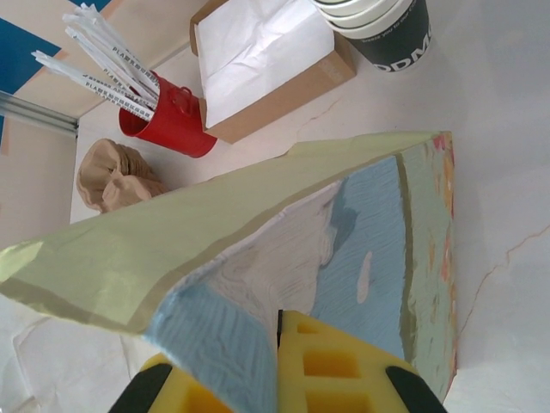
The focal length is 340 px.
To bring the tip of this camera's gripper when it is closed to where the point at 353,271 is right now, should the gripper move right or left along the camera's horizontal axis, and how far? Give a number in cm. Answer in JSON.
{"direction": "right", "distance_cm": 3.3}

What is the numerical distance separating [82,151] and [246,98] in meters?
0.565

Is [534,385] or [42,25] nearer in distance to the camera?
[534,385]

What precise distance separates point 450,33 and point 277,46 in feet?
0.652

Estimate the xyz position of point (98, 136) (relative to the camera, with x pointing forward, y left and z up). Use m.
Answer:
(0.771, 0.402, 0.161)

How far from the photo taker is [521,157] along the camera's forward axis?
0.959 feet

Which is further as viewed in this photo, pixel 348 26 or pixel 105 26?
pixel 105 26

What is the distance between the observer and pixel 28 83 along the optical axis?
2.423ft

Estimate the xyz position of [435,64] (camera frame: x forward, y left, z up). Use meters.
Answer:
(0.348, -0.169, 0.148)

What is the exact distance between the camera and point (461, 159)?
1.049 ft

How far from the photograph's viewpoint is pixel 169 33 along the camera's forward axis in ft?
2.038

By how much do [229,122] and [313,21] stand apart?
160 mm

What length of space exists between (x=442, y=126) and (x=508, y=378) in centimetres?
22.9

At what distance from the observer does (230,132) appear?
47.4 cm

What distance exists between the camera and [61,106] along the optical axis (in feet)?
2.738

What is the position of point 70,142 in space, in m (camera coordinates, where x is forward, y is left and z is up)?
(0.909, 0.549, 0.174)

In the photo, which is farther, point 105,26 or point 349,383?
point 105,26

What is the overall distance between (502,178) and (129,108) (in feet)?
1.527

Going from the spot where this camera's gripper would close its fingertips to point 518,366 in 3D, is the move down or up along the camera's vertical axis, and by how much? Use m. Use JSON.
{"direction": "down", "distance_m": 0.096}

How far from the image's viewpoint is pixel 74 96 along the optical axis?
795 millimetres

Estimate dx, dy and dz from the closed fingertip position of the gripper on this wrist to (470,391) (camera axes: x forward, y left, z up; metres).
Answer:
(0.194, -0.168, -0.126)

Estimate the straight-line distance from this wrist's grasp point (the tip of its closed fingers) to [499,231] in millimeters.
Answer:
281

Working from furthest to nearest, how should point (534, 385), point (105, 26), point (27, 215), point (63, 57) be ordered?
point (27, 215), point (63, 57), point (105, 26), point (534, 385)

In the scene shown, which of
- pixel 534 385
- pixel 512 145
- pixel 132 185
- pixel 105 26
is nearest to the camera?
pixel 534 385

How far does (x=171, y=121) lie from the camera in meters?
0.459

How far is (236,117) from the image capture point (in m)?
0.443
